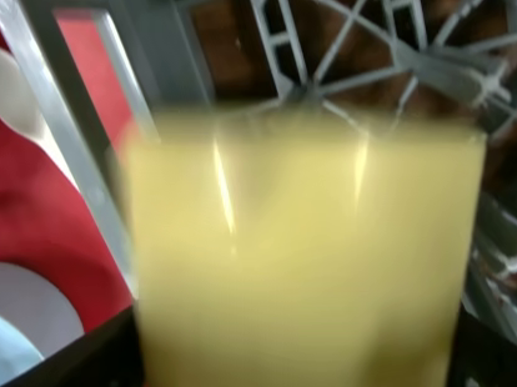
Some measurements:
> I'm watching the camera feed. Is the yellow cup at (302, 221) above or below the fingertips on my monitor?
In the 2D image, the yellow cup at (302, 221) is above the fingertips.
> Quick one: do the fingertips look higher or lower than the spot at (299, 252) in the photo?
In the photo, the fingertips appear lower than the spot at (299, 252).
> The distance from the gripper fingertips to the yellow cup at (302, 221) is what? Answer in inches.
The Euclidean distance from the gripper fingertips to the yellow cup at (302, 221) is 1.6 inches.
